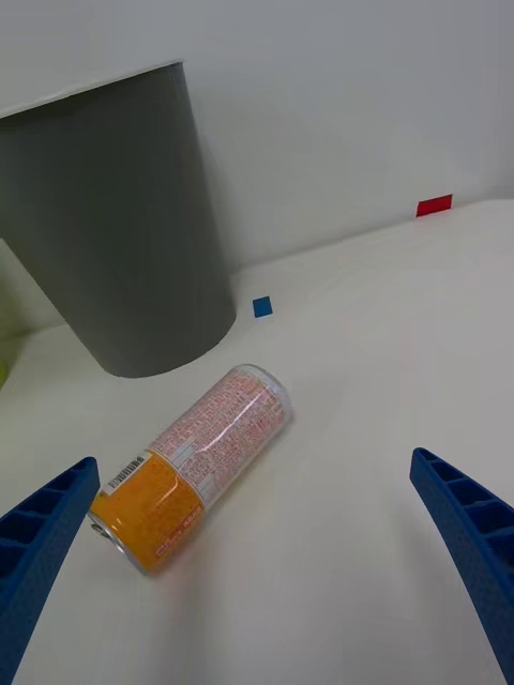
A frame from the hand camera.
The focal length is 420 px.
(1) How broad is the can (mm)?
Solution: 50 millimetres
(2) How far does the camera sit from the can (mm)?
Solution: 236 millimetres
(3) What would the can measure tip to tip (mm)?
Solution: 132 millimetres
